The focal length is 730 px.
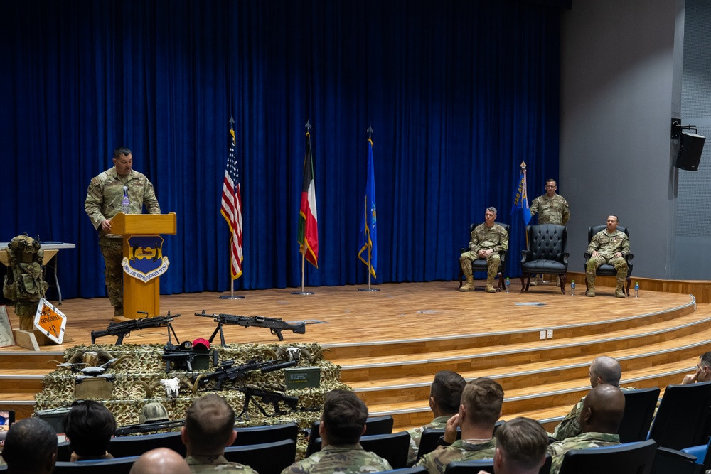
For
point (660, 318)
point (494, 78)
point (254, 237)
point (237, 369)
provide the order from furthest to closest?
point (494, 78) → point (254, 237) → point (660, 318) → point (237, 369)

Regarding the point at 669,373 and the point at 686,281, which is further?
the point at 686,281

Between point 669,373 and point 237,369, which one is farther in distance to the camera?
point 669,373

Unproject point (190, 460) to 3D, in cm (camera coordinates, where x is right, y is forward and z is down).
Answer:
(-54, 237, 73)

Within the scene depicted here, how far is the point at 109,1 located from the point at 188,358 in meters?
5.66

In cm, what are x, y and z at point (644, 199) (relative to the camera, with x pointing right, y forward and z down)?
(461, 1160, -60)

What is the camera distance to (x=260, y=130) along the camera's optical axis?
1016 cm

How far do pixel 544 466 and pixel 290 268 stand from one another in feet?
26.3

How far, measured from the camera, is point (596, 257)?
33.3 ft

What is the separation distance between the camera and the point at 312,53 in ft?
34.8

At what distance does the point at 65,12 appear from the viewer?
28.4 ft

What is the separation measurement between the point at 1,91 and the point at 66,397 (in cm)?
496

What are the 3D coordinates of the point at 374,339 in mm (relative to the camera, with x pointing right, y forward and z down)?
(161, 6199, 873)

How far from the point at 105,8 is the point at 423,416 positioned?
647 centimetres

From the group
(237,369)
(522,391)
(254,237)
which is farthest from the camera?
(254,237)

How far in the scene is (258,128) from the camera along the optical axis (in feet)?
33.3

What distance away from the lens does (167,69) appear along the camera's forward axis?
9.35 metres

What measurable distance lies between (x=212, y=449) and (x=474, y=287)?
8977 mm

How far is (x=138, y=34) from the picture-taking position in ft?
29.9

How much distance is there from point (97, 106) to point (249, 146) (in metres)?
2.10

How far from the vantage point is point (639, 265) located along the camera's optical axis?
11.7 metres

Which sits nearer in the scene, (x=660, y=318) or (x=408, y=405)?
(x=408, y=405)

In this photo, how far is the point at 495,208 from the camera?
11.8 m
